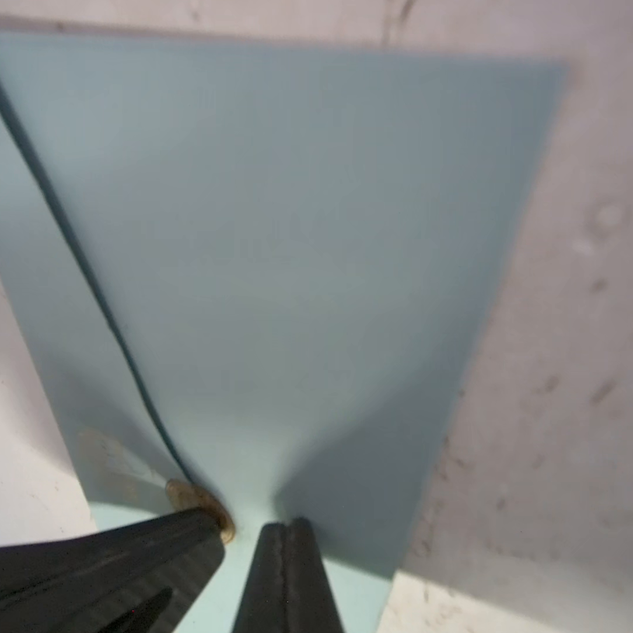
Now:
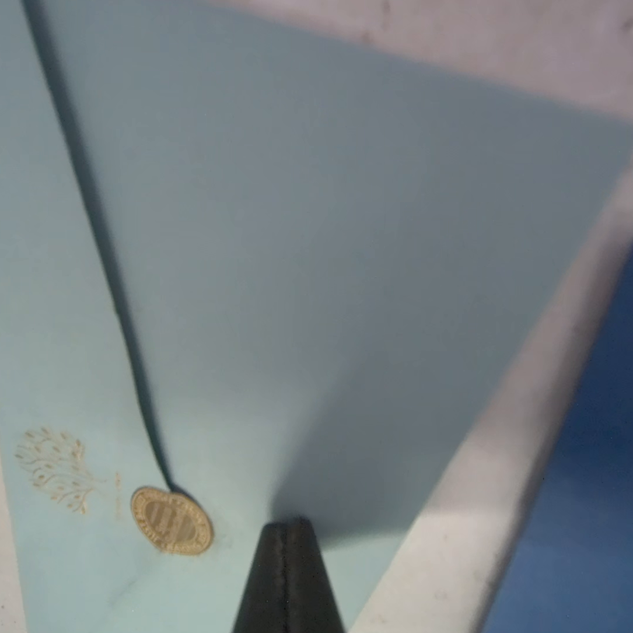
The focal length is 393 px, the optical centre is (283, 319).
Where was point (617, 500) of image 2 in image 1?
out of view
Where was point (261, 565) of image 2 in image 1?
on the gripper
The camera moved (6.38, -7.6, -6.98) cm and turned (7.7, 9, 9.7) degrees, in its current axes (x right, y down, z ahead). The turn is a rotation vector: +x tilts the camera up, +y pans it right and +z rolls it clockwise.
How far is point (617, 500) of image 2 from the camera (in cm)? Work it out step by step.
Match in image 1: out of view, so can't triangulate
Depth ≈ 7.0 cm
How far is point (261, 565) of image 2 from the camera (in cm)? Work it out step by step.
Match in image 1: it moves with the camera, so can't triangulate
Depth ≈ 7.8 cm
